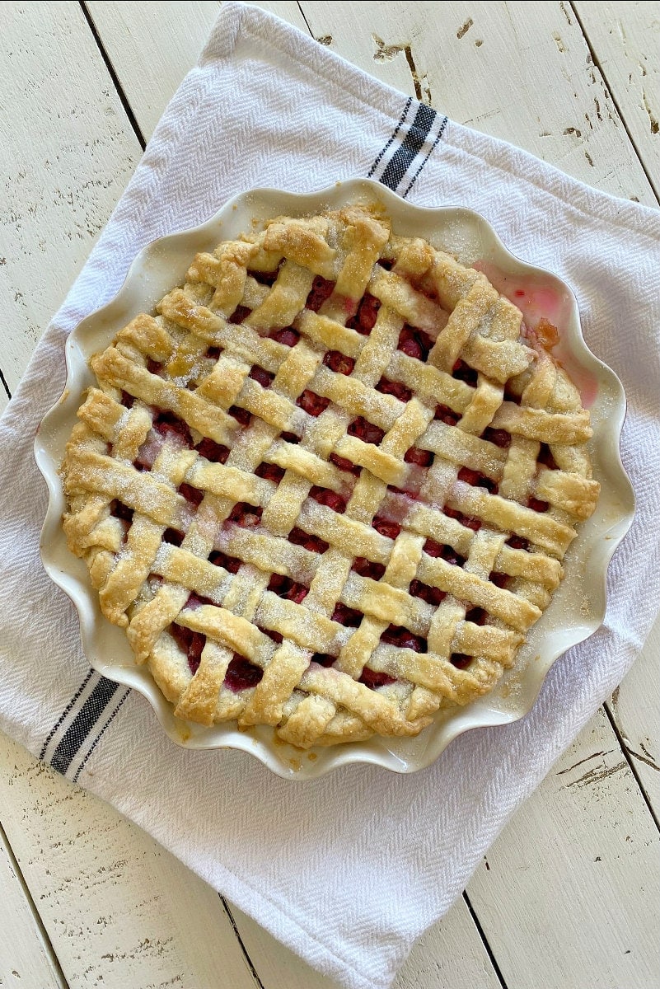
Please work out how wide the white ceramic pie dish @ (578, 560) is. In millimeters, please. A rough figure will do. 275
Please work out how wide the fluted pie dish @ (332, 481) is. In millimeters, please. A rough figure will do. 279
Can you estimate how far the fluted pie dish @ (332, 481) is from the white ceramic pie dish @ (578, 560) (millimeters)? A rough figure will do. 122
